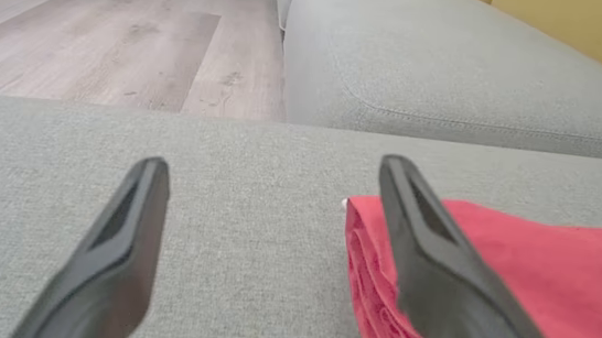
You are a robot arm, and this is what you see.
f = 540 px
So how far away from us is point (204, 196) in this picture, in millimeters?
326

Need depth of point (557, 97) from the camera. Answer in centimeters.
73.0

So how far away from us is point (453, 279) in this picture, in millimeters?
78

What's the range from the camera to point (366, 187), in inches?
14.4

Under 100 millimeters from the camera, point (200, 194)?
No

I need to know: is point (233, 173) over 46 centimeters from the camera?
No

